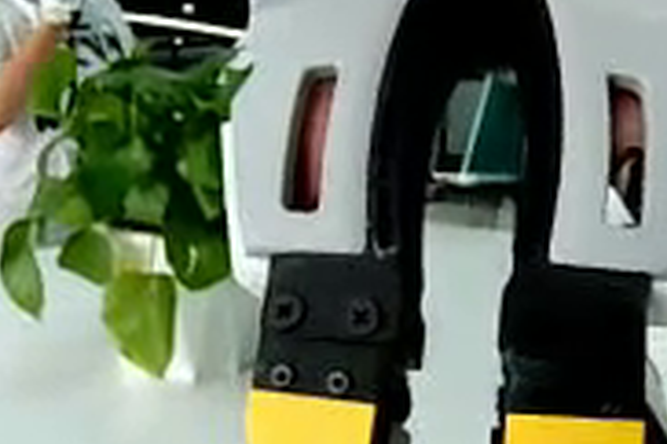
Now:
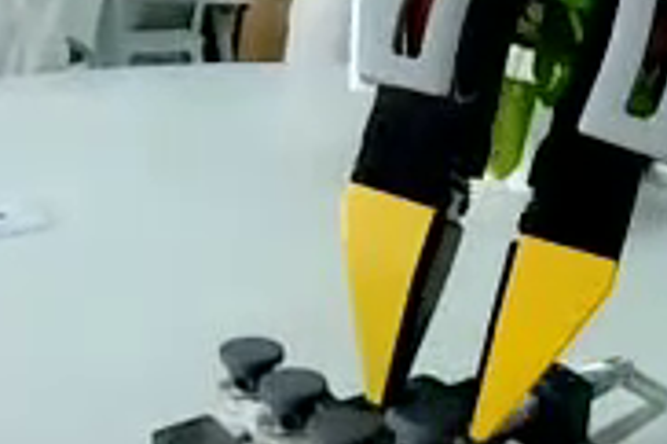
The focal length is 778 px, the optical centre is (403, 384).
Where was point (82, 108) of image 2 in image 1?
out of view
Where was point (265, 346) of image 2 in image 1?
out of view
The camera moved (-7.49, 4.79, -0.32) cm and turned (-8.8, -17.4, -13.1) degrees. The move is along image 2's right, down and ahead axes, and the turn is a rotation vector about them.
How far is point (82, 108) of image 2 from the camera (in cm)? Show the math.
In image 1: out of view, so can't triangulate
Depth by eye ≈ 77.6 cm
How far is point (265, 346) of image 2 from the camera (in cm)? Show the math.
In image 1: out of view, so can't triangulate
Depth by eye ≈ 23.1 cm
